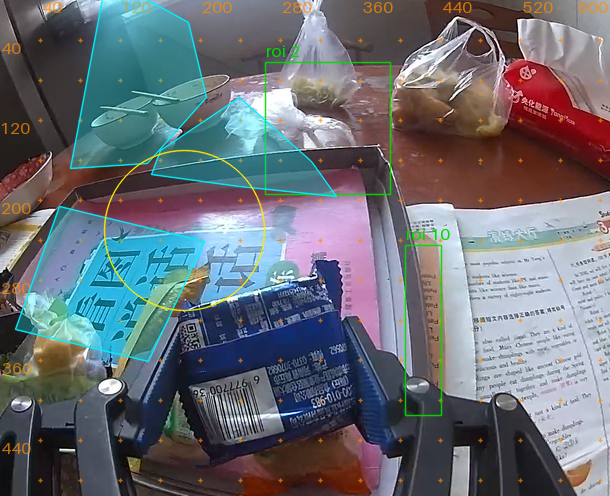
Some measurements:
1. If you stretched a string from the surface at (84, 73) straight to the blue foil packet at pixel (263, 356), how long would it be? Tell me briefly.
~112.4 cm
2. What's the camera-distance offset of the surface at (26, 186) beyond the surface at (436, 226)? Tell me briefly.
Estimated 9.3 cm.
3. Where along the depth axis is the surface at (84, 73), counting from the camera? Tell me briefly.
Estimated at 74.4 cm.
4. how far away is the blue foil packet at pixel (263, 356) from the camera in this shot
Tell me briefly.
Estimated at 9.9 cm.
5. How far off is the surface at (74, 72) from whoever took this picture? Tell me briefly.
That's 70.0 cm.
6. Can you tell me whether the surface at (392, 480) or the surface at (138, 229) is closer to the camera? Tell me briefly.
Looks like the surface at (392, 480).
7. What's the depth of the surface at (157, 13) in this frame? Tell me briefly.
Roughly 89.5 cm from the viewpoint.
